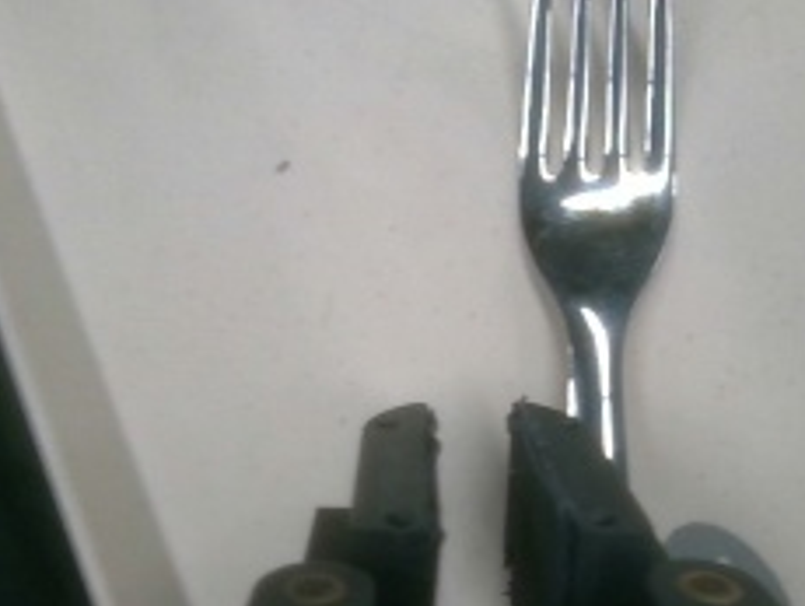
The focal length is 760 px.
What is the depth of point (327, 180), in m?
0.13
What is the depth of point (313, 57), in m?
0.14
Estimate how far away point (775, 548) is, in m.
0.11
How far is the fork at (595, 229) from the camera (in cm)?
12.2
